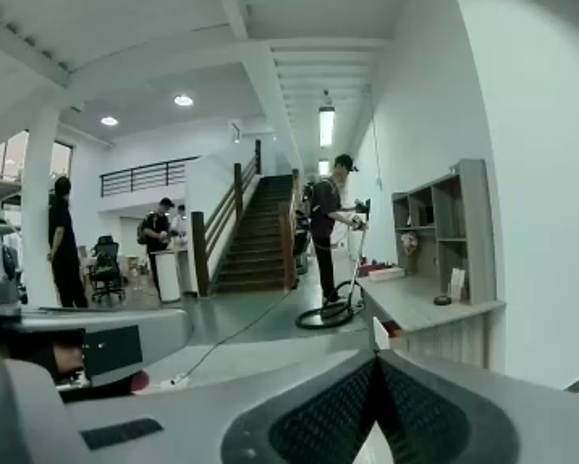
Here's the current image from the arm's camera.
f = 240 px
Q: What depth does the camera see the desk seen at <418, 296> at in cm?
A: 102.1 cm
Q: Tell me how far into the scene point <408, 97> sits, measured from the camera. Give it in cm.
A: 149.9 cm
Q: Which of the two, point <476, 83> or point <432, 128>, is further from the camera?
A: Point <432, 128>
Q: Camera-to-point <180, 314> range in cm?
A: 14.9 cm
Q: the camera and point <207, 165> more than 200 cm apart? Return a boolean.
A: True
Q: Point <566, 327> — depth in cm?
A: 60.5 cm
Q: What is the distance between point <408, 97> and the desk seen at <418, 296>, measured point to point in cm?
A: 142.3 cm
